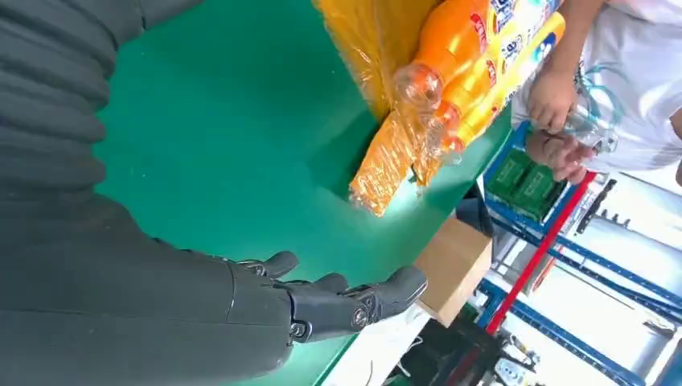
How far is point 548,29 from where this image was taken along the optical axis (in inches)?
20.10

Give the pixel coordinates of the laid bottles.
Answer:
(459, 48)

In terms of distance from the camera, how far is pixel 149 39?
22.8cm

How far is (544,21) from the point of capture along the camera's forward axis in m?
0.48

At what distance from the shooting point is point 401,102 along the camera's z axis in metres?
0.44

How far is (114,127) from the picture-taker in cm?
23.5

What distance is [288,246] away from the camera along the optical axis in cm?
43.7

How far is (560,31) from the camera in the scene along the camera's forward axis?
1.786 feet

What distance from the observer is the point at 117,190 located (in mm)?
255
